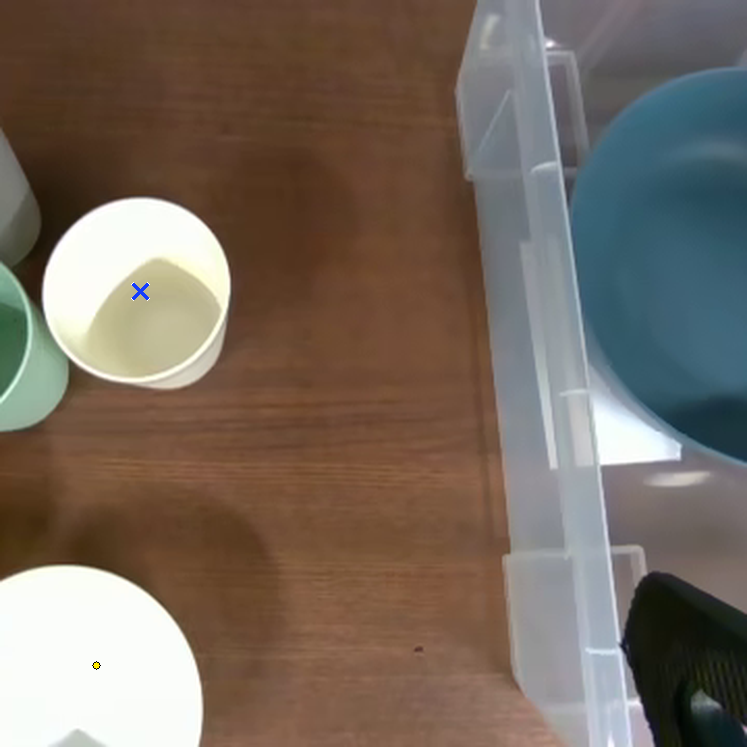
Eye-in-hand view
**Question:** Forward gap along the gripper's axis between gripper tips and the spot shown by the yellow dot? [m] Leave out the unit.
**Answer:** 0.157

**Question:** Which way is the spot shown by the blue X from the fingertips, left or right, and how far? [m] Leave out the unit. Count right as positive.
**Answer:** -0.090

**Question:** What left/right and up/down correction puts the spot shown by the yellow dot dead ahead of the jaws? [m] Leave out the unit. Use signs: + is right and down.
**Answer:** -0.104, +0.194

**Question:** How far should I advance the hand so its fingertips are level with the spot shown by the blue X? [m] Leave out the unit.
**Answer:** 0.262

